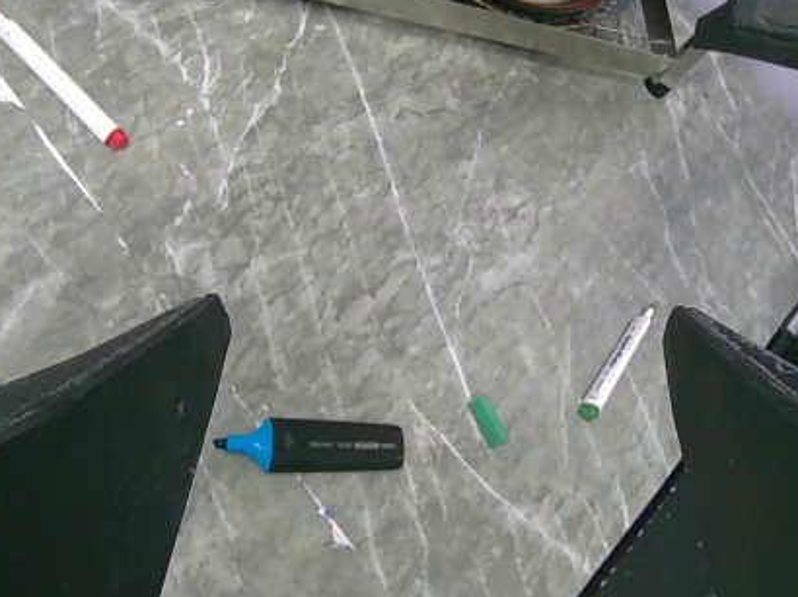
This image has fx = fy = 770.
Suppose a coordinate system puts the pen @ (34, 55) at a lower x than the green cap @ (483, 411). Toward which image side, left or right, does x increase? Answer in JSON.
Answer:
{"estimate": "right"}
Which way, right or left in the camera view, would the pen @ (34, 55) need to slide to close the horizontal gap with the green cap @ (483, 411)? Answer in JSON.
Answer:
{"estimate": "right"}
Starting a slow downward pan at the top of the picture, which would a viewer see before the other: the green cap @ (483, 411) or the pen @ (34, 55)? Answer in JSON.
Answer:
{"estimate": "the pen"}
